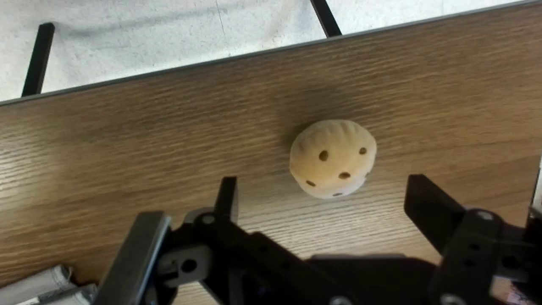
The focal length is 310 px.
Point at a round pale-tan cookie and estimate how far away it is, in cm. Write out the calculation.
Pixel: (333, 158)
Endpoints: (289, 159), (375, 159)
Size in the image = 375 - 289 = 86 px
Real size ~ 4.9 cm
Distance from the camera = focal length * real size / size in the image = 310 * 4.9 / 86 = 17.7 cm
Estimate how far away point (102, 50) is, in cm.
86.7
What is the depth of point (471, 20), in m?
0.182
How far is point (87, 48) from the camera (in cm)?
85.8
